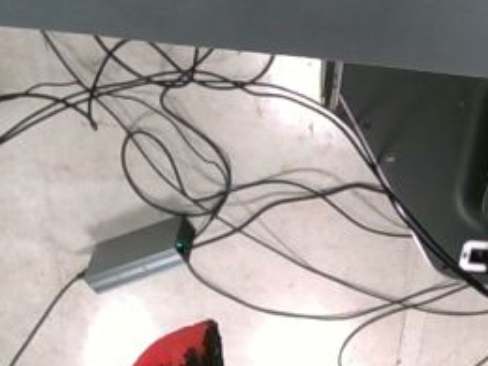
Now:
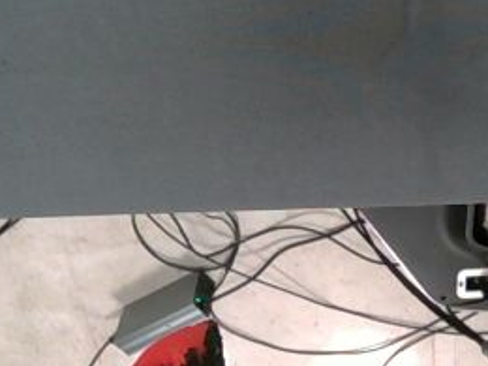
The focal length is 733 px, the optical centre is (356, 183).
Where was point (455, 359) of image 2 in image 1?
[421, 337]
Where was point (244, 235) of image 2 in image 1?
[236, 185]
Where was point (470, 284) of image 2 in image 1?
[474, 256]
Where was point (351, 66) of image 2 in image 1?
out of view
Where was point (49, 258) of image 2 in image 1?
[27, 183]
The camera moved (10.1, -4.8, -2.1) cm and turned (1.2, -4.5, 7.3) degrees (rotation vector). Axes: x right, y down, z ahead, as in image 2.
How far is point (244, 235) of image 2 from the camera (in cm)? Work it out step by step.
Same point in image 1: (236, 185)
Lens distortion: small
With the camera's turn undone = (236, 185) rotated by (-1.2, 4.5, -7.3) degrees = (296, 212)
Shift in x = 296 - 244 = 52 px
Pixels from centre = 296 - 356 = -60 px
Depth = (focal length * move right - pixels from centre * move ahead) / shift = (733 * 10.1 - (-60) * (-2.1)) / 52 = (7403.3 - 126) / 52 = 7277.3 / 52 = 139.9 cm
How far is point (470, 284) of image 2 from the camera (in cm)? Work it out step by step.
Same point in image 1: (474, 256)
Lens distortion: small
With the camera's turn undone = (474, 256) rotated by (-1.2, 4.5, -7.3) degrees = (544, 253)
Shift in x = 544 - 470 = 74 px
Pixels from centre = 544 - 356 = 188 px
Depth = (focal length * move right - pixels from centre * move ahead) / shift = (733 * 10.1 - 188 * (-2.1)) / 74 = (7403.3 - (-394.8)) / 74 = 7798.1 / 74 = 105.4 cm
